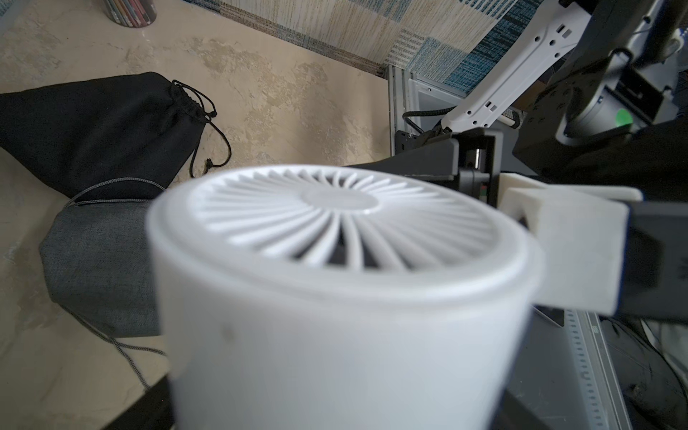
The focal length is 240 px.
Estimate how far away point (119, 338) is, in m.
0.31
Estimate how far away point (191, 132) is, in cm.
37.2
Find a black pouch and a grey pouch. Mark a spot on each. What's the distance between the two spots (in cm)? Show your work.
Black pouch: pixel (89, 132), depth: about 29.7 cm
Grey pouch: pixel (94, 245), depth: about 28.1 cm
Offset in the image plane: about 13.1 cm
Depth offset = 29.7 - 28.1 = 1.6 cm
Distance = sqrt(offset in the image plane^2 + depth offset^2) = sqrt(13.1^2 + 1.6^2) = 13.2 cm
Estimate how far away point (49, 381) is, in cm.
27.9
